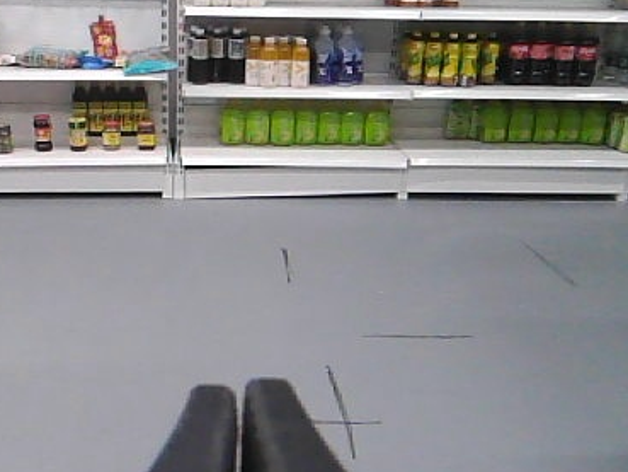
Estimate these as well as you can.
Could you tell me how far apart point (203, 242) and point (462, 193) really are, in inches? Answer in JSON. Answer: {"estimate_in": 46.3}
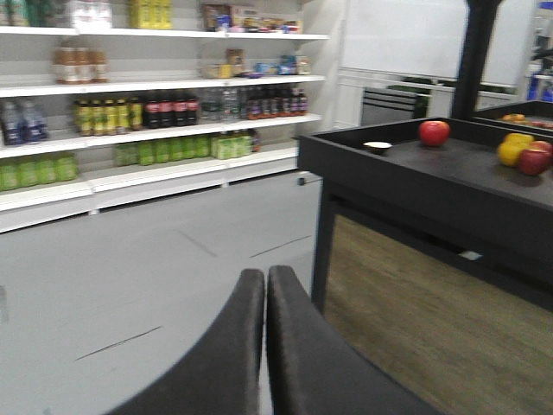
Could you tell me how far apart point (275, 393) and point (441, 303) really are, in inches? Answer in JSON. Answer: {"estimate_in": 41.3}
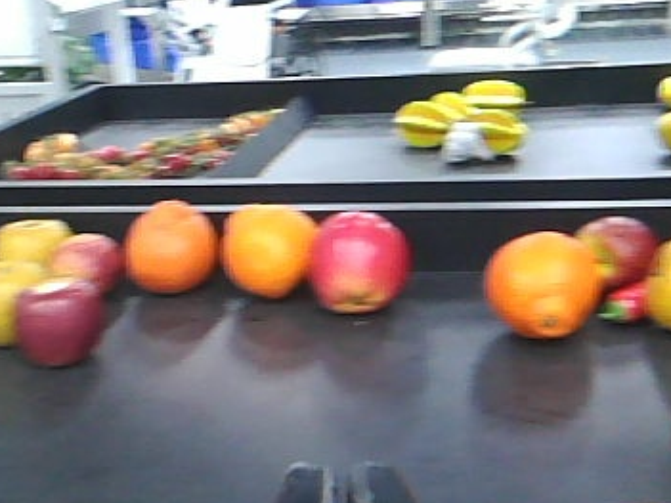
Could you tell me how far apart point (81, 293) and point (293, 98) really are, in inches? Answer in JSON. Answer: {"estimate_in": 40.5}
